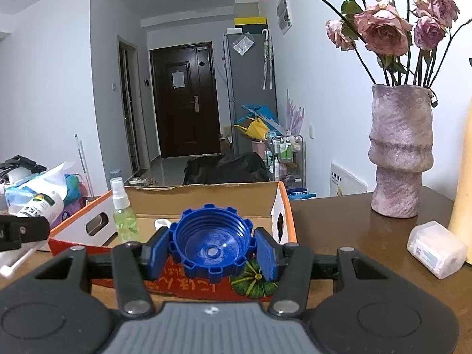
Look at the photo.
(1) With col = 1 - int(2 * x / width), which index would the pink vase get, column 1 or column 0?
Solution: Column 0
(2) Suppose a straight sweep across the picture passes the pink vase and then the blue cap at (212, 242). Does it end on the left or right side?
Solution: Left
(3) If the blue cap at (212, 242) and the pink vase swapped places, would the blue cap at (212, 242) end up closer to the camera than it is now?
Solution: No
